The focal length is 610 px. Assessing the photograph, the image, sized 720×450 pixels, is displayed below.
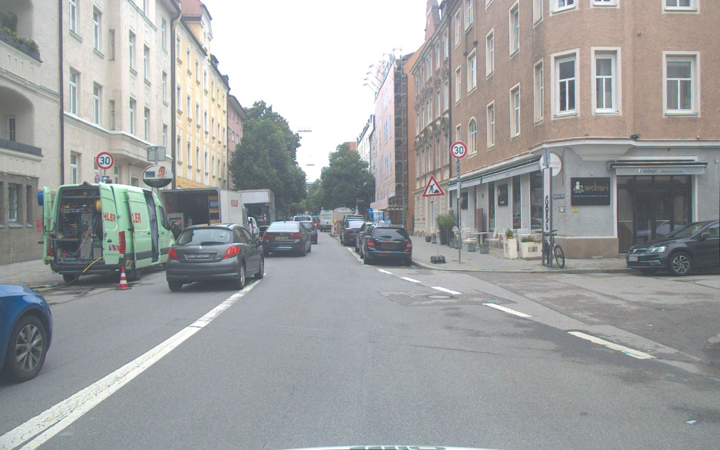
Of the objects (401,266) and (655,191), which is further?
(655,191)

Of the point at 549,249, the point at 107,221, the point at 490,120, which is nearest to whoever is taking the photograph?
the point at 107,221

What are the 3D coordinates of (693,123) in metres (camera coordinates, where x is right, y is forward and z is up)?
(11.39, 21.04, 3.23)

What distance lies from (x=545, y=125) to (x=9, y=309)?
19.0 m

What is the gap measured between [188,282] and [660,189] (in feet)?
63.5

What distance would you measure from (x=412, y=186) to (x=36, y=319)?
52.0 metres

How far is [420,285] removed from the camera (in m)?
14.5

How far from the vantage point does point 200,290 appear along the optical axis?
13.7 meters

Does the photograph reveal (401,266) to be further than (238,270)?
Yes

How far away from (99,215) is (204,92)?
1689 inches

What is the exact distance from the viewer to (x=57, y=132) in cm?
2548

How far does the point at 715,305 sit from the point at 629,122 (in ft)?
36.3

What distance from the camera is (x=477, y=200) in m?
32.5

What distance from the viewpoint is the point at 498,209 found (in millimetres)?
28876

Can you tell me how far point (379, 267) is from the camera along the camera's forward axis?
67.0ft

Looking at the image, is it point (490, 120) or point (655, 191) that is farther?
point (490, 120)

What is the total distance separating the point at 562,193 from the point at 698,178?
185 inches

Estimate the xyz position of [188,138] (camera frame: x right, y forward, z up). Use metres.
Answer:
(-14.80, 50.60, 6.61)

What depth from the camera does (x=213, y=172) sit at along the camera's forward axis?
207ft

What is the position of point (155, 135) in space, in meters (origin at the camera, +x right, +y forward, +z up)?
(-13.22, 38.00, 5.12)

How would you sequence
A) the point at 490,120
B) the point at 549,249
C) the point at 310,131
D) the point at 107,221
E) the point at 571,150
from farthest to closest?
the point at 310,131 → the point at 490,120 → the point at 571,150 → the point at 549,249 → the point at 107,221

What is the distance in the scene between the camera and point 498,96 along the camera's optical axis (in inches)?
1124

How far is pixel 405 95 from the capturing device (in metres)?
59.0
